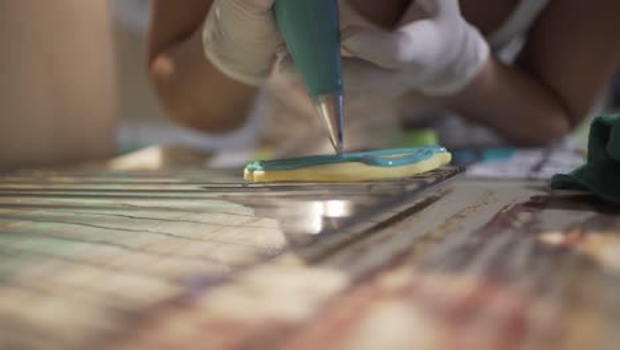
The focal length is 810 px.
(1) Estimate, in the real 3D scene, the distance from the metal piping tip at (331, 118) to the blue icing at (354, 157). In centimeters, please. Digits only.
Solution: 2.0
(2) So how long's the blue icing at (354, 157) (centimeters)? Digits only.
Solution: 8.8
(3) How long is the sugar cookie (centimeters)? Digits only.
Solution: 9.1
